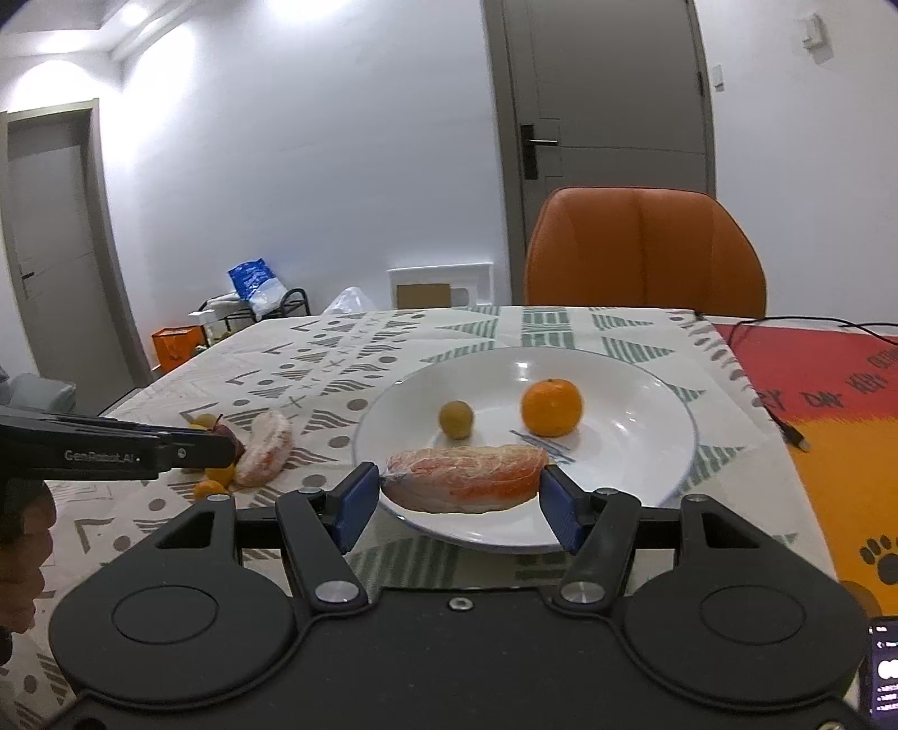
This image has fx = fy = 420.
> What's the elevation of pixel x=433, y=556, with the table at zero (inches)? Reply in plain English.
It's 0.0 inches up.
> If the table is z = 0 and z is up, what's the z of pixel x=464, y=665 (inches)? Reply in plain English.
It's 4.9 inches up.
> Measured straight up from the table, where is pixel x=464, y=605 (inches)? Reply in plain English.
Its height is 4.8 inches.
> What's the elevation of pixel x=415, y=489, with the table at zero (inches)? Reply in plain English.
Its height is 3.3 inches.
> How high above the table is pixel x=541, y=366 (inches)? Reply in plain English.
It's 1.1 inches up.
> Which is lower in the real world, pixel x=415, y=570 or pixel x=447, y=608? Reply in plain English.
It's pixel x=415, y=570.
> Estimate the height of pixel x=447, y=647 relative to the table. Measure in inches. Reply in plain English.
Its height is 4.9 inches.
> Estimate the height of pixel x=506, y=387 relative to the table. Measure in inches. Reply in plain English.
Its height is 0.6 inches.
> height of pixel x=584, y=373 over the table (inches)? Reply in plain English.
It's 1.1 inches up.
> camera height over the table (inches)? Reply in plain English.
The camera is at 6.9 inches.
